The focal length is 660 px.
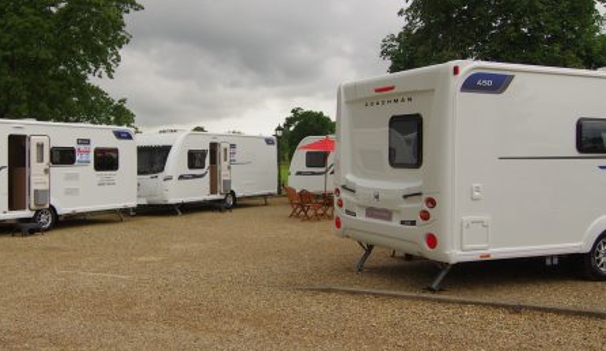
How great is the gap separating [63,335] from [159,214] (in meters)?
13.8

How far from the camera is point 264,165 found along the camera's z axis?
73.8ft

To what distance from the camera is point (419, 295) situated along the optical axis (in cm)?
729

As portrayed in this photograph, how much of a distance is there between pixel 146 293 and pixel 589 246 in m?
5.35

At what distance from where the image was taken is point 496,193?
7.56 m

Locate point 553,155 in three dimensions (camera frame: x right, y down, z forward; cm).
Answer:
(292, -23, 796)

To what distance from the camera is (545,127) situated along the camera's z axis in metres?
7.92

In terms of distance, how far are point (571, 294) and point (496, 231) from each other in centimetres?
116

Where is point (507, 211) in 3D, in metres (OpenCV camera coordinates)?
(2.30, 0.41, 7.64)

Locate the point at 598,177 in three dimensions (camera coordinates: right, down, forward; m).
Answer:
(3.57, 0.02, 8.29)

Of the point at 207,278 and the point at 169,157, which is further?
the point at 169,157

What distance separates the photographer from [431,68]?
24.1 feet

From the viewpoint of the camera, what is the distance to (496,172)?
7.57 meters

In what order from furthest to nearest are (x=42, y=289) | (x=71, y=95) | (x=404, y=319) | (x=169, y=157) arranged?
(x=71, y=95) → (x=169, y=157) → (x=42, y=289) → (x=404, y=319)

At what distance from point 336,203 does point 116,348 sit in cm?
422

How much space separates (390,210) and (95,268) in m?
4.52

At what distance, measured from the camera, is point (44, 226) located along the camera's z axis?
1415cm

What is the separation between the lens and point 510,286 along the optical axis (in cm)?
830

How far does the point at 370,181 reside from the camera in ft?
27.4

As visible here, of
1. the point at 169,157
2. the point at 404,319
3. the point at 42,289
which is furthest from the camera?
the point at 169,157

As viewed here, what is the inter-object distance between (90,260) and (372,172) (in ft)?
16.2

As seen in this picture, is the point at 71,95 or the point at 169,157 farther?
the point at 71,95

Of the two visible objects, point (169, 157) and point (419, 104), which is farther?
point (169, 157)
